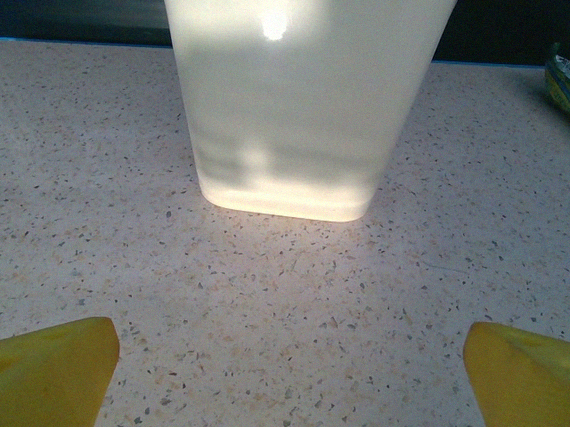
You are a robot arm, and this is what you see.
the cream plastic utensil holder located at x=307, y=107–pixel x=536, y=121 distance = 29.0 cm
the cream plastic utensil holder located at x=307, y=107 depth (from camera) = 16.6 cm
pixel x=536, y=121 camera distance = 33.4 cm
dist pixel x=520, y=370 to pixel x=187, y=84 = 16.6 cm
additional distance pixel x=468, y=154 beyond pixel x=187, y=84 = 12.0 cm
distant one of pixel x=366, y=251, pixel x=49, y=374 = pixel x=366, y=251
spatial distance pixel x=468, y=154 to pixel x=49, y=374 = 30.8 cm
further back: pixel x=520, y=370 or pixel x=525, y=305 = pixel x=525, y=305
